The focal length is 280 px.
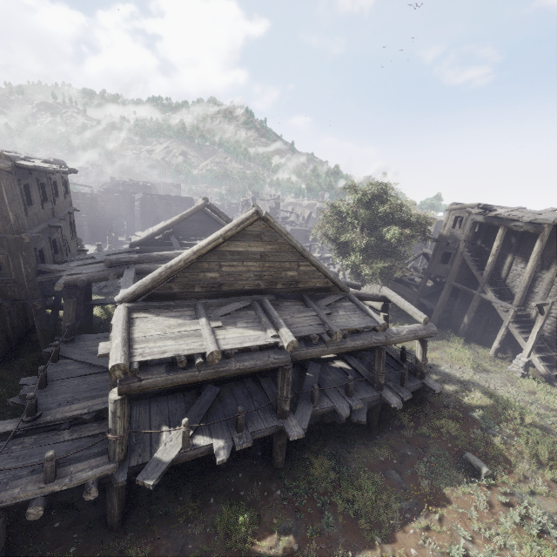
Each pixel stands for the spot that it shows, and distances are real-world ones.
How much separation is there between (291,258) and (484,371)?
44.6 feet

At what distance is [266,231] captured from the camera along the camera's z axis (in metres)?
9.66

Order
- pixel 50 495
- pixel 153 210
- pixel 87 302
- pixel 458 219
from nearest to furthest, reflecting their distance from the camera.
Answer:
pixel 50 495, pixel 87 302, pixel 458 219, pixel 153 210

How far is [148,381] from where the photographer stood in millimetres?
6762

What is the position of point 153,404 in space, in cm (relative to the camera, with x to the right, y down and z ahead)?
(-395, 398, 881)

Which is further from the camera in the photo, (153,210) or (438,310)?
(153,210)

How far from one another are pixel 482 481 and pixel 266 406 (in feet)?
22.5

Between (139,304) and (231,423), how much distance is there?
179 inches

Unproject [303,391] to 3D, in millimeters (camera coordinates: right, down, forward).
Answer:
(889, 4041, 9984)

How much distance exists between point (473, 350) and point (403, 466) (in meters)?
12.9

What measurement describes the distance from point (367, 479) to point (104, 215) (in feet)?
151

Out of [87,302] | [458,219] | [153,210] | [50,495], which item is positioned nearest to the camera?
[50,495]

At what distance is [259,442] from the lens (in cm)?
1022

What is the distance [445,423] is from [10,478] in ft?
43.8

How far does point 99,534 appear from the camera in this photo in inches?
275

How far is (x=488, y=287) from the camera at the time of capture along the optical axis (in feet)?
63.2

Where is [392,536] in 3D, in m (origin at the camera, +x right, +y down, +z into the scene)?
(2.94, 6.68, 7.21)

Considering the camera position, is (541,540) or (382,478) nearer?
(541,540)

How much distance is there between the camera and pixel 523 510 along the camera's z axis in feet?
24.9

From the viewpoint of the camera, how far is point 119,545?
22.4 feet

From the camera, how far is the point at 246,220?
9.18m

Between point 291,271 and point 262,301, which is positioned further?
point 291,271

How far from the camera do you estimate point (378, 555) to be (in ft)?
22.2
